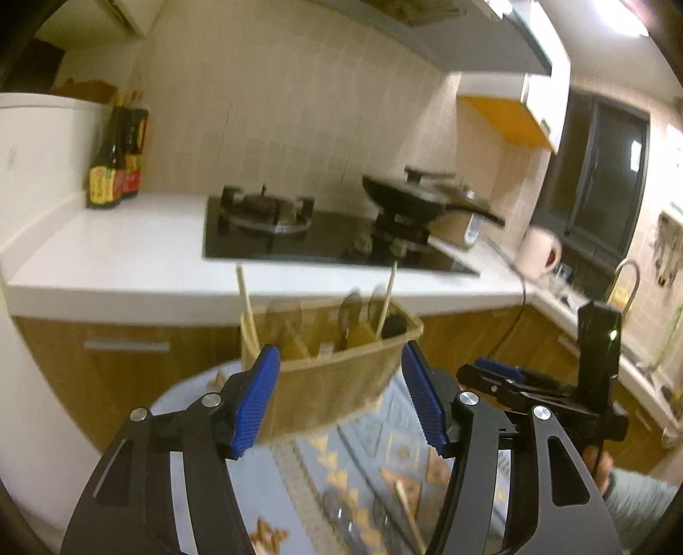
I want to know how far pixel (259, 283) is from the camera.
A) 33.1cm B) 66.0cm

A) 33.1cm

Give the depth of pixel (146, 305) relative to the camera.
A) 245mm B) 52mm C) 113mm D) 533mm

A) 245mm

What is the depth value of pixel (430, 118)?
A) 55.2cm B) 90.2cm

B) 90.2cm

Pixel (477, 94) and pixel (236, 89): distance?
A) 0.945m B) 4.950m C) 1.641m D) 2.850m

A) 0.945m

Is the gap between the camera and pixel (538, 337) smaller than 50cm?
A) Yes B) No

B) No

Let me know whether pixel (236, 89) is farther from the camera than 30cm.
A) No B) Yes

B) Yes

